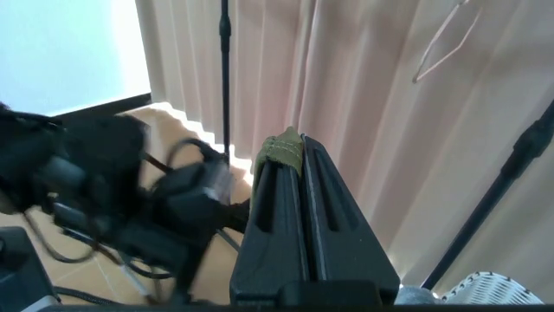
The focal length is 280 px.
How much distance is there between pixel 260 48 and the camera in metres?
1.03

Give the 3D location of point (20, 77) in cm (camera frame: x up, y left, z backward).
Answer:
(42.3, 135.7, -146.4)

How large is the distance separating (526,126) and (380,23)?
1.352ft

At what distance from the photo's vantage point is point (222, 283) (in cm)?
97.9

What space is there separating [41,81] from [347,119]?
1.68 meters

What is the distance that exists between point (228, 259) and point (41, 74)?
57.51 inches

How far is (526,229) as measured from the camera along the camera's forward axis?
744 mm

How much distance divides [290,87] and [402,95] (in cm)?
38.7

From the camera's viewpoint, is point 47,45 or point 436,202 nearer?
point 436,202

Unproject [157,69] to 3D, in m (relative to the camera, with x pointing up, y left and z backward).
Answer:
(0.484, 0.663, -1.544)

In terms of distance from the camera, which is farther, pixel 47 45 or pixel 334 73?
pixel 47 45

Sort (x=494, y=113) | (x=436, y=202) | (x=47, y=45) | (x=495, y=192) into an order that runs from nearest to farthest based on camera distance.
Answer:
(x=495, y=192) → (x=494, y=113) → (x=436, y=202) → (x=47, y=45)

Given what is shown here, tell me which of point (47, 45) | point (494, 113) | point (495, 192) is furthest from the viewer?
point (47, 45)

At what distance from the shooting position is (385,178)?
3.081 ft

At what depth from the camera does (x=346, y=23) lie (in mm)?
782

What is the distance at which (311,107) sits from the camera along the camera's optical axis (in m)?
0.98

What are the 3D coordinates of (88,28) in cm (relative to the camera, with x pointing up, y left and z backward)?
(71.5, 104.2, -153.4)

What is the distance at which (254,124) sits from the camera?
120.4 centimetres

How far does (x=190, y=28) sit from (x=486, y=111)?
1.11 metres

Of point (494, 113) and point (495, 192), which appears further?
point (494, 113)

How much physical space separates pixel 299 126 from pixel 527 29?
0.66m

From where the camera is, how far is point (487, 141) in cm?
69.8

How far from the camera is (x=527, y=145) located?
0.40m
